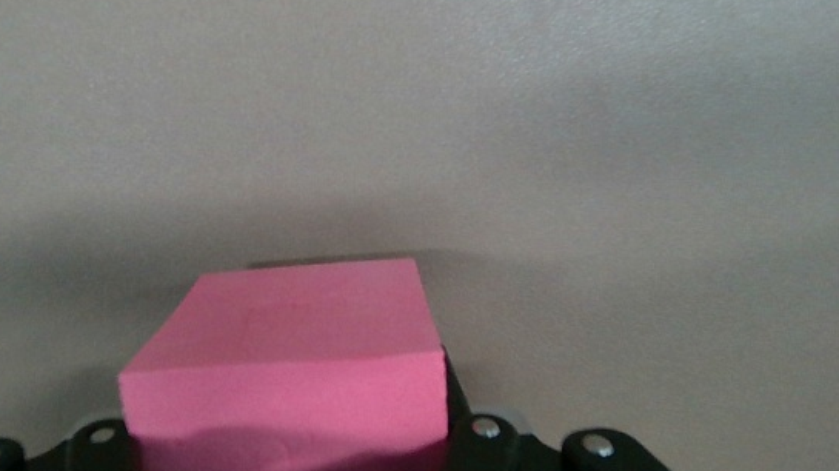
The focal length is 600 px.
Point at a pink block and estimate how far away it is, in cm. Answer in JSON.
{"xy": [287, 396], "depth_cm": 10.4}
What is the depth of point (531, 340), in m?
0.176
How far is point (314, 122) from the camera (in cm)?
17.7
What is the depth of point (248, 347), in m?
0.111
